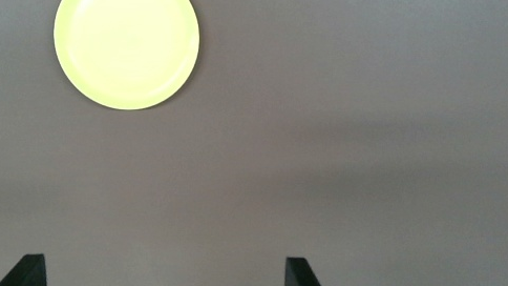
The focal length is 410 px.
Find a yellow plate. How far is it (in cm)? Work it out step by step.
Location: (127, 36)
Opposite edges: (54, 36), (199, 36)
Size in the image = 199 - 54 = 145 px
Physical size: about 18.8 cm
Depth = focal length * physical size / size in the image = 410 * 18.8 / 145 = 53.2 cm
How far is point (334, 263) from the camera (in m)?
0.61
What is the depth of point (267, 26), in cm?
53.8
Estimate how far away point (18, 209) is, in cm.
58.5
